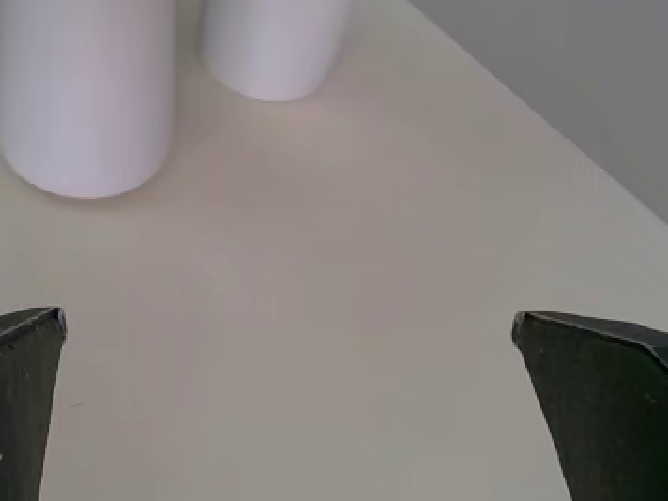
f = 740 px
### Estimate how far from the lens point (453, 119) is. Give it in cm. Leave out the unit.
44.7

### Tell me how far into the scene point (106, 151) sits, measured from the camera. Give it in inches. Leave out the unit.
12.2

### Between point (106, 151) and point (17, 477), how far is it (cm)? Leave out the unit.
24.7

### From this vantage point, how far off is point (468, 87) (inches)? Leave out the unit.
18.5

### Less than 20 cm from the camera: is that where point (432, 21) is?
No

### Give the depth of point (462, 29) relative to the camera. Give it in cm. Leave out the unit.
50.7

